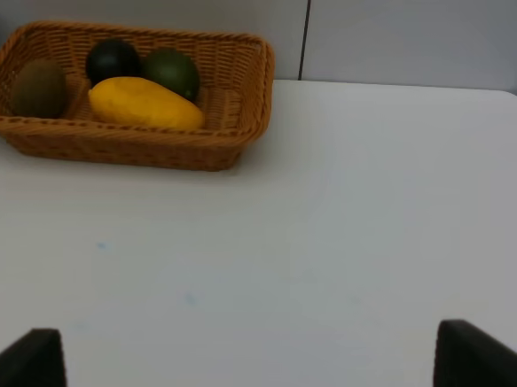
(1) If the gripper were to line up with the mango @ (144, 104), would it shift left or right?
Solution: left
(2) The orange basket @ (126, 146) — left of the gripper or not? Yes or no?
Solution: Yes
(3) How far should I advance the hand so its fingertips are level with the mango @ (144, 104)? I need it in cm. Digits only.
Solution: 43.9
